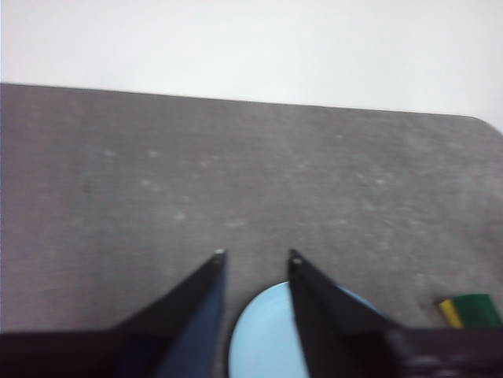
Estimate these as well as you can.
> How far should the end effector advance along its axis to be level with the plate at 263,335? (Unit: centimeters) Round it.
19 cm.
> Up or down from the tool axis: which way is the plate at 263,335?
Down.
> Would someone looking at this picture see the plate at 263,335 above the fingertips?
No.
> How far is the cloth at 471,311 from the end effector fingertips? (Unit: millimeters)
435 mm.
